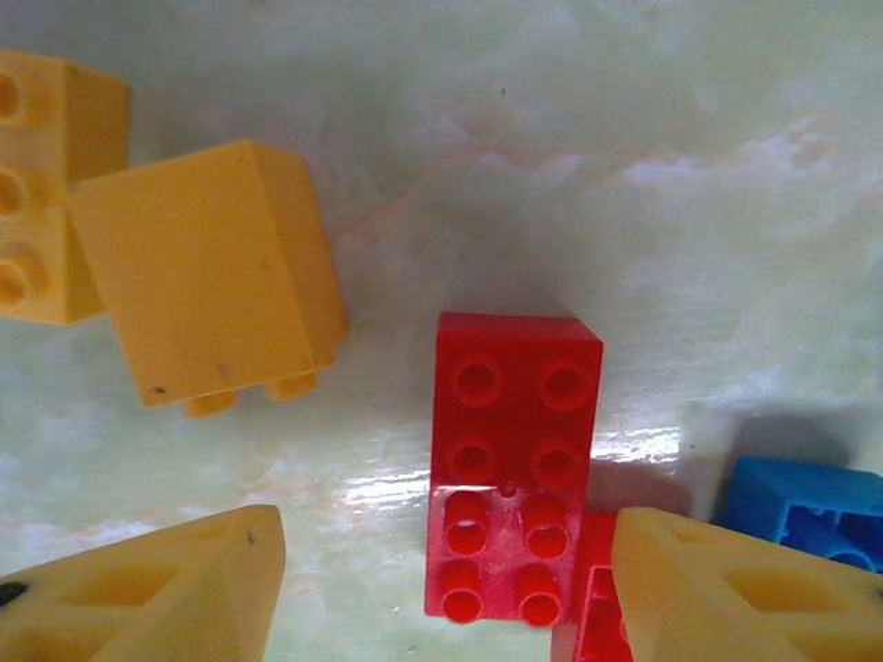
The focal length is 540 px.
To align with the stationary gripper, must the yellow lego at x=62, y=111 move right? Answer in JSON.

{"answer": true}

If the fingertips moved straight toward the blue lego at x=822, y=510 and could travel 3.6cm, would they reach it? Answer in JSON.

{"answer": false}

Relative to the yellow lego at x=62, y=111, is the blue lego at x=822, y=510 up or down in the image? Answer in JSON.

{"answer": "down"}

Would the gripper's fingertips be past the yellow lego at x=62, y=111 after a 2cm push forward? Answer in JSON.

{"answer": false}

